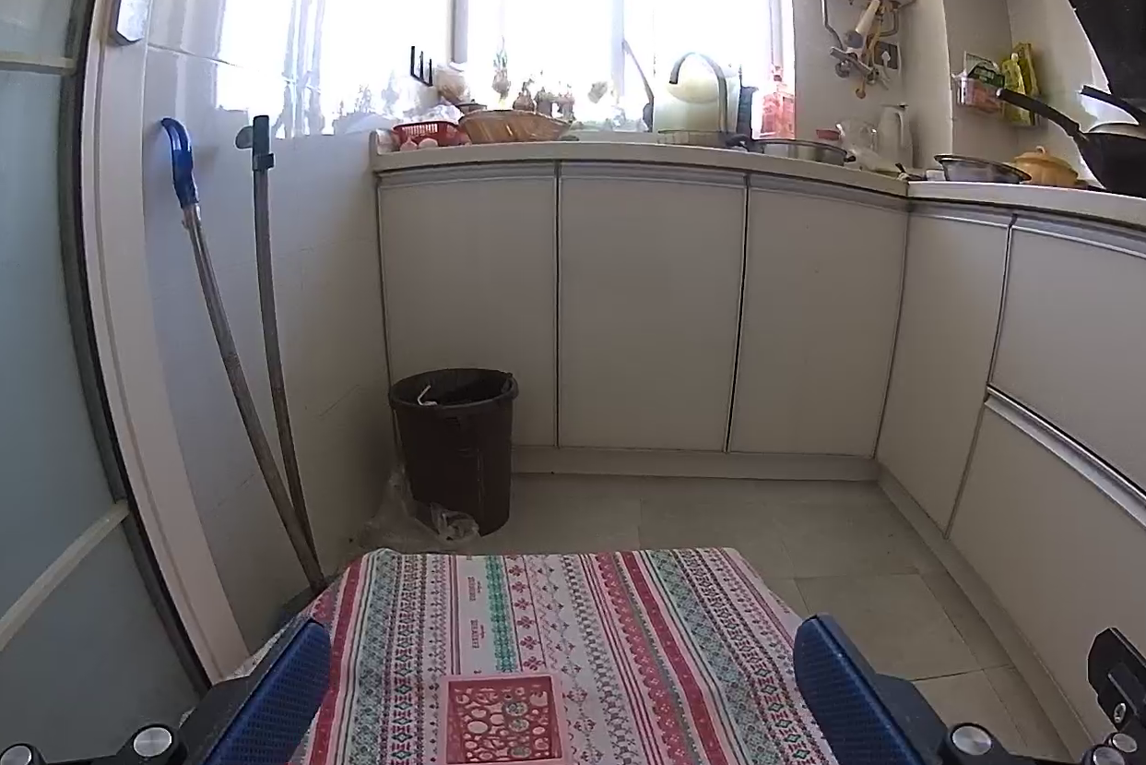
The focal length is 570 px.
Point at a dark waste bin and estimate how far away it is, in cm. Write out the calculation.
Position in the image: (456, 444)
Edges: (400, 461), (512, 445)
Size in the image = √((512 − 400)² + (461 − 445)²) = 113 px
True size ≈ 22.2 cm
Distance = focal length × true size / size in the image = 570 × 22.2 / 113 = 112.0 cm
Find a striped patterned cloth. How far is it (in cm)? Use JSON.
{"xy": [622, 647], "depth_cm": 48.9}
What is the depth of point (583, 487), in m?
1.313
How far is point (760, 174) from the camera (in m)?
1.023
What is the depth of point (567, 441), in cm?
131.0
